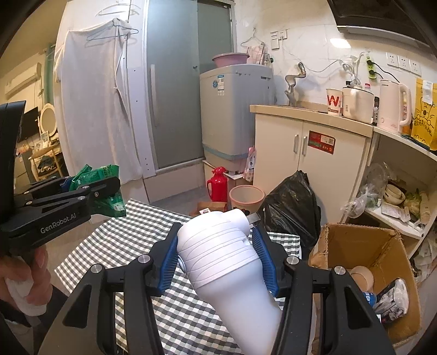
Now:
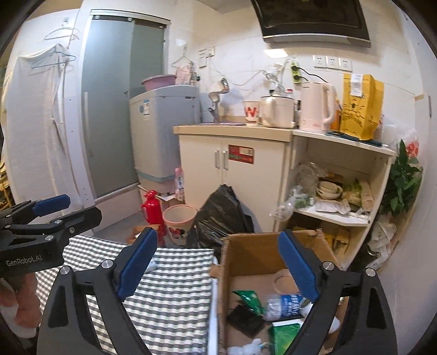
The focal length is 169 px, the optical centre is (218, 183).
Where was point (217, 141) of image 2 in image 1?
[298, 125]
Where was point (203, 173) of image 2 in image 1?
[278, 156]
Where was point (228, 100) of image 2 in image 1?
[303, 85]
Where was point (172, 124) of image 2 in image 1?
[248, 103]
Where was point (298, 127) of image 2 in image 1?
[375, 124]
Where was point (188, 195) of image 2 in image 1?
[257, 177]
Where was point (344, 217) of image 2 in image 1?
[403, 225]
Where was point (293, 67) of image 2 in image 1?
[368, 61]
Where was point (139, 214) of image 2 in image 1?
[200, 189]
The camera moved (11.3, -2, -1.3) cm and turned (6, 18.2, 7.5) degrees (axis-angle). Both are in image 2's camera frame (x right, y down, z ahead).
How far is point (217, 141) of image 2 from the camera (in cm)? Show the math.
In image 1: (298, 125)
Lens distortion: too large to triangulate
Depth ≈ 87.2 cm
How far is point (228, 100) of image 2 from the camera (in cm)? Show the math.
In image 1: (303, 85)
Lens distortion: too large to triangulate
Depth ≈ 119.6 cm
